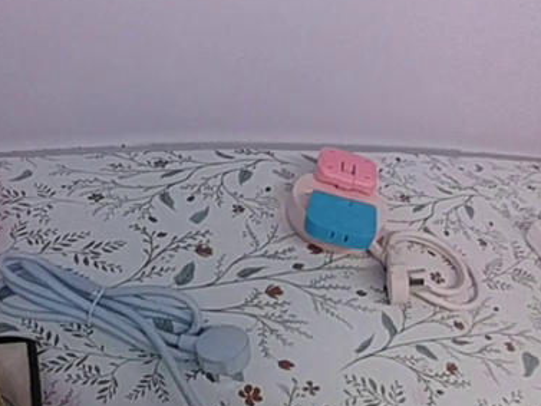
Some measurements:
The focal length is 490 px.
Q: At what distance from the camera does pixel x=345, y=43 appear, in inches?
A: 22.4
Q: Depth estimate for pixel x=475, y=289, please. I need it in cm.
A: 46.0
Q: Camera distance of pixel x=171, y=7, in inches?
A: 19.2
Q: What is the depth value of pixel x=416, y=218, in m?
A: 0.539
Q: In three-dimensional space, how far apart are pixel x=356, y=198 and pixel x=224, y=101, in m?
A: 0.200
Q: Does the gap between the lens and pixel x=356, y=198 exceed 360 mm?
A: Yes.
